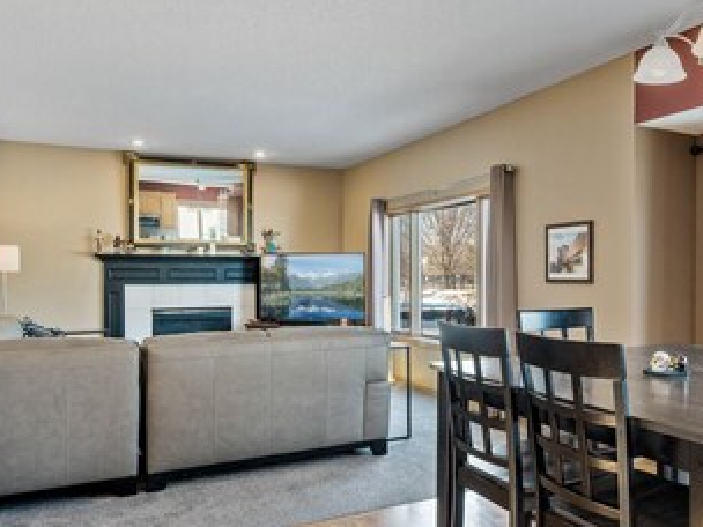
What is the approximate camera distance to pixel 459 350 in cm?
222

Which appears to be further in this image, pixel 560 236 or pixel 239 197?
pixel 239 197

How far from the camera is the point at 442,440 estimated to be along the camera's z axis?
8.58 ft

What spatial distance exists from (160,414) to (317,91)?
279cm

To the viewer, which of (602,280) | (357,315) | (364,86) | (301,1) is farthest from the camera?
(357,315)

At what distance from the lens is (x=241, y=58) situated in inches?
193

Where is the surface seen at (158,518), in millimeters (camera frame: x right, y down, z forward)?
(-944, 1309, 3736)

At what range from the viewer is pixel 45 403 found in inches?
154

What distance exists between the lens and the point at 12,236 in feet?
27.5

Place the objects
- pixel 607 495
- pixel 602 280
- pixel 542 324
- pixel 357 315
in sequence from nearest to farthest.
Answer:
pixel 607 495
pixel 542 324
pixel 602 280
pixel 357 315

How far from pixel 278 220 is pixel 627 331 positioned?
5780 millimetres

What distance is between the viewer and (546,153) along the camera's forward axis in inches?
201

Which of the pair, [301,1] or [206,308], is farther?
[206,308]

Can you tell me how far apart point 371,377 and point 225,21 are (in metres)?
2.32

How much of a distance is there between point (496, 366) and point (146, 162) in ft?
22.2

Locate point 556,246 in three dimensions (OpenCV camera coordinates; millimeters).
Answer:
(1544, -131, 4945)

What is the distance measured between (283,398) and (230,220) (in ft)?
16.5

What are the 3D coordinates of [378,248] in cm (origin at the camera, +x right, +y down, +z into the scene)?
(36, -17, 812)

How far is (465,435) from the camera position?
2.38m

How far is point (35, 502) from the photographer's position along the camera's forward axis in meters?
4.10

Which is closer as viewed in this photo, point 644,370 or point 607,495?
point 607,495

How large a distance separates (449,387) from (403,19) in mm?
2434

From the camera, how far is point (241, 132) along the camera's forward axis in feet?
24.2
